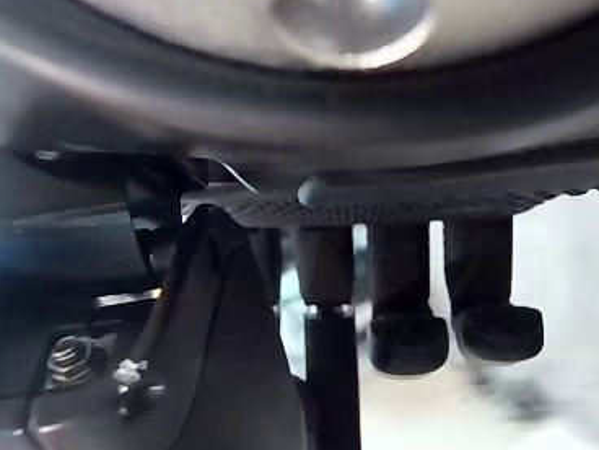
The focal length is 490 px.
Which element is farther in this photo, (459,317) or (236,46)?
(459,317)

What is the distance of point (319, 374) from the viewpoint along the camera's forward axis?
126 millimetres

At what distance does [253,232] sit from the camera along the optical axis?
0.365ft

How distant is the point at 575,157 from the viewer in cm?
6.5

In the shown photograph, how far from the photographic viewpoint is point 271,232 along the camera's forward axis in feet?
0.374

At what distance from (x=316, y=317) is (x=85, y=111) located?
0.294 ft

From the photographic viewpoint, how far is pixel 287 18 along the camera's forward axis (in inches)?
1.94

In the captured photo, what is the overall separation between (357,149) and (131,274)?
0.032 meters

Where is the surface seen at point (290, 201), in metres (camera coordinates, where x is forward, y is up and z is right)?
(0.079, 0.004, -0.001)

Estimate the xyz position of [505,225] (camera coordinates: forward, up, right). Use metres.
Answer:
(0.126, 0.000, 0.053)

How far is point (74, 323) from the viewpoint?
6.0 cm

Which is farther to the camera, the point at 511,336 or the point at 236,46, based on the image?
the point at 511,336

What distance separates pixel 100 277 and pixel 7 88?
23 mm

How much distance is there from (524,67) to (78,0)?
0.146ft

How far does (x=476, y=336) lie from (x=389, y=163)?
3.43 inches

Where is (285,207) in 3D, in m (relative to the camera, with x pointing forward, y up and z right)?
(0.083, 0.003, -0.002)

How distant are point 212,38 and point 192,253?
26mm

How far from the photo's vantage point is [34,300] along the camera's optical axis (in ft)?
0.208

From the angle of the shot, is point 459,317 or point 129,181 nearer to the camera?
point 129,181

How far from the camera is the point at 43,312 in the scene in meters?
0.063

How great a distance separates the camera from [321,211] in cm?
8.6
